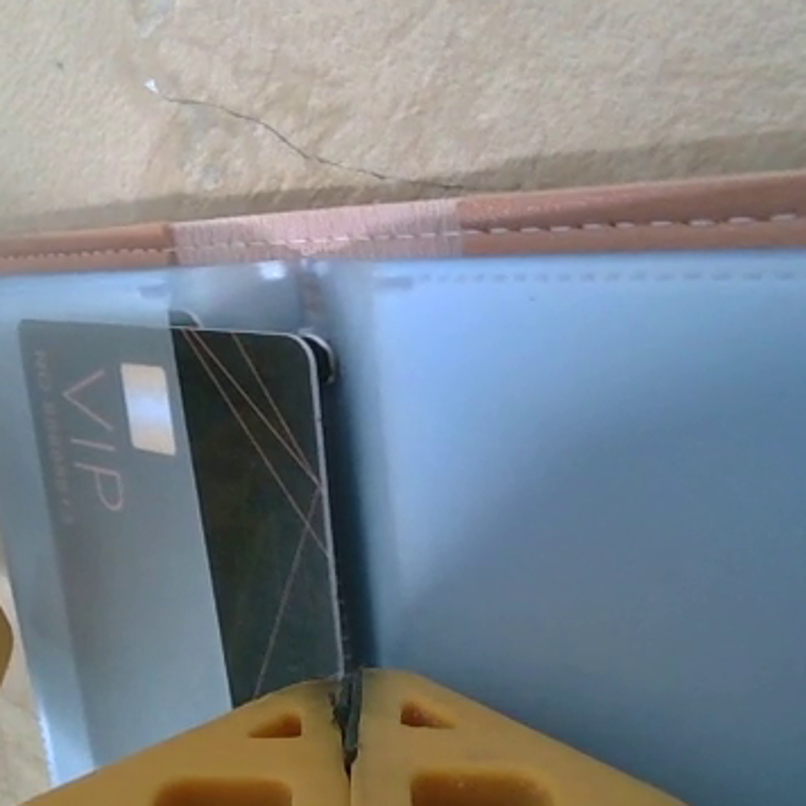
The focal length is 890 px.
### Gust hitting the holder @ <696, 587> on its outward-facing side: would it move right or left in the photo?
left

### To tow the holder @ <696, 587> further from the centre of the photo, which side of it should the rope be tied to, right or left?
right

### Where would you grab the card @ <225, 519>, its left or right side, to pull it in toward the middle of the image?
right

